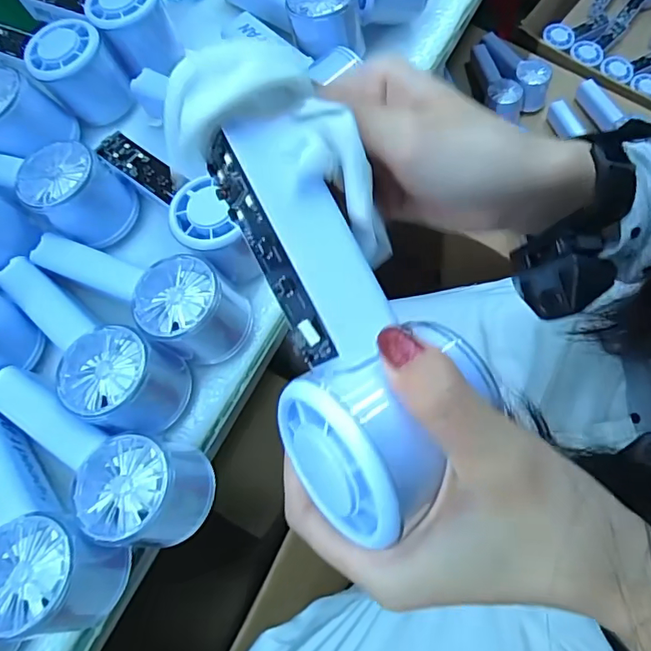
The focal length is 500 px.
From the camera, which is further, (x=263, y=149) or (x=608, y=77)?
(x=608, y=77)

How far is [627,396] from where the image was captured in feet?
1.109

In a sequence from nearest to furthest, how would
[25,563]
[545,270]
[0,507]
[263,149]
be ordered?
[263,149] → [545,270] → [25,563] → [0,507]

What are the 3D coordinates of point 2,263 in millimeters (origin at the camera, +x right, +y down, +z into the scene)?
(-218, -44, 356)

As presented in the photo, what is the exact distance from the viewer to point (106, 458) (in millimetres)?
297

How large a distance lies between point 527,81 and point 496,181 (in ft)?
2.171

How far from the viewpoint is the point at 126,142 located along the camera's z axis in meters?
0.377

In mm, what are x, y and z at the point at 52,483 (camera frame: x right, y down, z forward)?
(-162, 93, 322)

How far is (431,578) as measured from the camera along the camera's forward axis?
0.160 m

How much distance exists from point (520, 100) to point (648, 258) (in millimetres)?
561

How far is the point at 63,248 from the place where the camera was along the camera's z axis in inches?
13.93

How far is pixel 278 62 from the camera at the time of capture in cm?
16.4

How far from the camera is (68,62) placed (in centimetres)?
36.7

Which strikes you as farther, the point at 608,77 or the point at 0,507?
the point at 608,77

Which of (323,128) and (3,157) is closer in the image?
(323,128)

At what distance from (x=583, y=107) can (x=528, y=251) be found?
648mm

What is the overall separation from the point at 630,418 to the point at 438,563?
0.237m

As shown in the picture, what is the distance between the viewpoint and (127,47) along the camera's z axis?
0.398 m

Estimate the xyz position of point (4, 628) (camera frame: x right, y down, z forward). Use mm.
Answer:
(-152, 144, 265)

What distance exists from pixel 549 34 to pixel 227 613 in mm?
1032

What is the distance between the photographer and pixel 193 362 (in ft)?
1.138

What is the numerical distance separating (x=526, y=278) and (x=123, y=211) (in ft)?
0.947

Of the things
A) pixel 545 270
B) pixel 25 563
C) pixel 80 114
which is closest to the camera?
pixel 545 270
